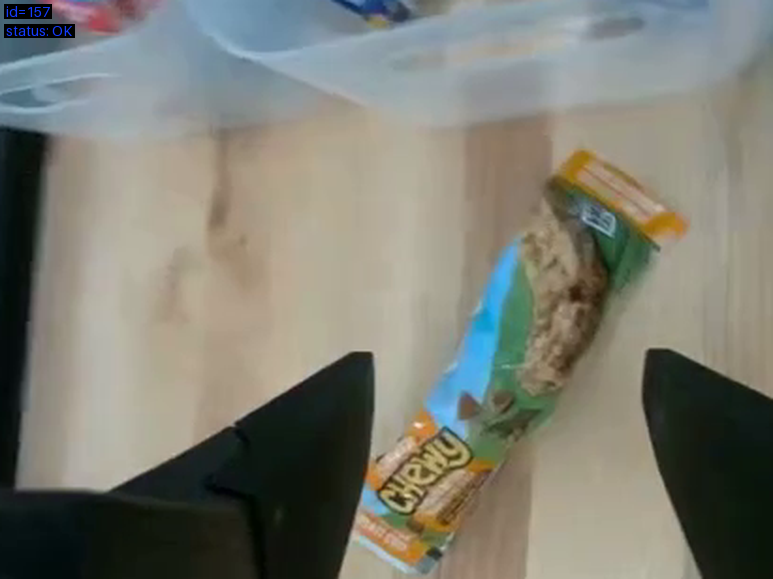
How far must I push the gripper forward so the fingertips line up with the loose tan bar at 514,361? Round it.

5 centimeters

